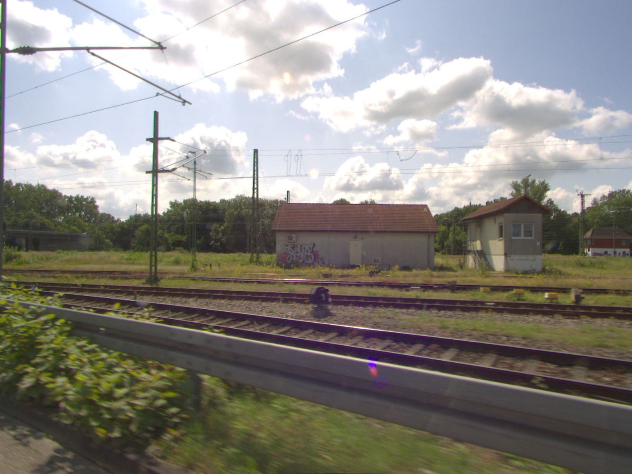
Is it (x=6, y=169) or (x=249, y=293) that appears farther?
(x=249, y=293)

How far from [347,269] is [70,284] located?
21.6 m

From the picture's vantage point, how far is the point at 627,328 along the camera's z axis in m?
8.99

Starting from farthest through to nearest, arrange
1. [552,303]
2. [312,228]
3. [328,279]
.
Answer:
[312,228], [328,279], [552,303]

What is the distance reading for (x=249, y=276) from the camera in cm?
2533

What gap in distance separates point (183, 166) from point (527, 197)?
26037 millimetres

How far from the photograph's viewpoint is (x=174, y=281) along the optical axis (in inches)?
809

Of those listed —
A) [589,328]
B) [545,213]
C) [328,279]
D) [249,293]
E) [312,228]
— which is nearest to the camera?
[589,328]

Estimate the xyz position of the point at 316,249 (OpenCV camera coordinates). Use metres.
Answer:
(0.10, 1.14, 37.17)

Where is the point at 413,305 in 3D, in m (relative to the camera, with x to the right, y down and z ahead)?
(2.99, 2.00, 11.64)

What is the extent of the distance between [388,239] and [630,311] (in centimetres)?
2616

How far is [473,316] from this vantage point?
34.4 feet

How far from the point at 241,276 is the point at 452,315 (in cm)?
1700

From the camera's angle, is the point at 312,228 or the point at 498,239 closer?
the point at 498,239

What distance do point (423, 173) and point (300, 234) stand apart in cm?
1846

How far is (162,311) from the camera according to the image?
1125 cm

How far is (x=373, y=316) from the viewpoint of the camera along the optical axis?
1010 cm

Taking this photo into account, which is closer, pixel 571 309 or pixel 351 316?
pixel 351 316

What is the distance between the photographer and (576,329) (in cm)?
829

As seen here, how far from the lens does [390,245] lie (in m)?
36.8

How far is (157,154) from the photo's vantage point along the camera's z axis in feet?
67.9

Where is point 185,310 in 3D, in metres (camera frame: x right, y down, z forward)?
(-3.65, 1.98, 11.10)

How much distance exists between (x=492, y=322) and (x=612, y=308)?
4682 mm
